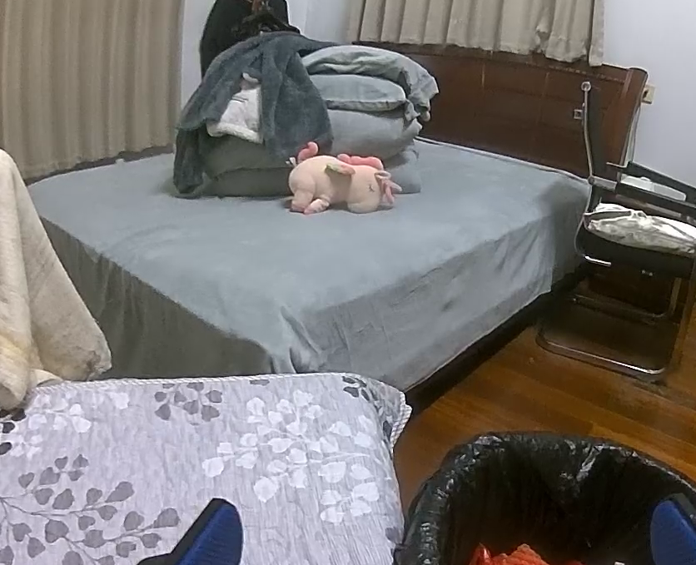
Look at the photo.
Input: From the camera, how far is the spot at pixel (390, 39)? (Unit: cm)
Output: The estimated depth of the spot at pixel (390, 39) from the camera is 276.1 centimetres.
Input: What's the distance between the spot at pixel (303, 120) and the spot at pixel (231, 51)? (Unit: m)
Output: The straight-line distance between the spot at pixel (303, 120) and the spot at pixel (231, 51) is 0.372 metres.
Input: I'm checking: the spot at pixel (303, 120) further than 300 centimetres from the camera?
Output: no
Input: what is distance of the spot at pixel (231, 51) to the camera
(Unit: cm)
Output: The distance from the camera to the spot at pixel (231, 51) is 153.4 centimetres.
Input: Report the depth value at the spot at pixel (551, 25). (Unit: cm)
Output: From where the picture was taken, the spot at pixel (551, 25) is about 218.4 centimetres away.
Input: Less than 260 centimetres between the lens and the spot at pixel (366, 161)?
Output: yes
